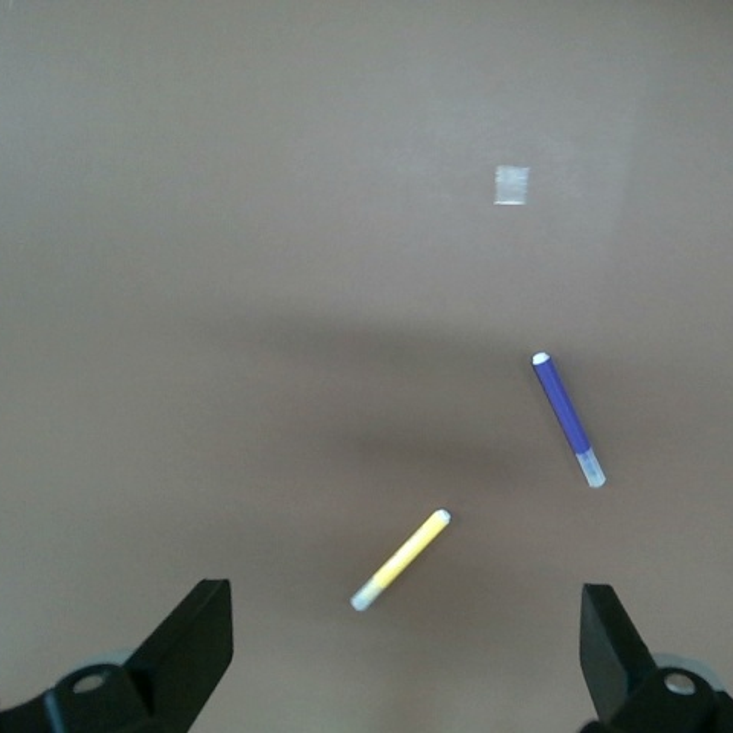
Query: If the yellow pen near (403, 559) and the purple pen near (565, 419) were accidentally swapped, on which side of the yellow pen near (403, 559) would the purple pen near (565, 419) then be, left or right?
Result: Left
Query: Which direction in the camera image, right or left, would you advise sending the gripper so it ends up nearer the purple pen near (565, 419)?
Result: Right
